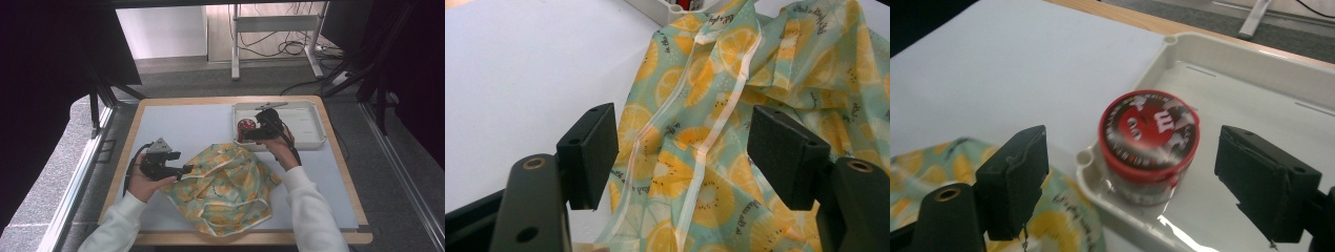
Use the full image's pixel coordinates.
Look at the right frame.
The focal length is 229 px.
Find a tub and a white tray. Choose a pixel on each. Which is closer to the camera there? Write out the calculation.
Tub: pixel (1147, 135), depth: about 13.9 cm
White tray: pixel (1252, 79), depth: about 24.9 cm
Comparison: 13.9 < 24.9
Answer: tub
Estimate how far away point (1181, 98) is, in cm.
25.1
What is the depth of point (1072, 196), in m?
0.164
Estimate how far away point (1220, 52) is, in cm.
25.0
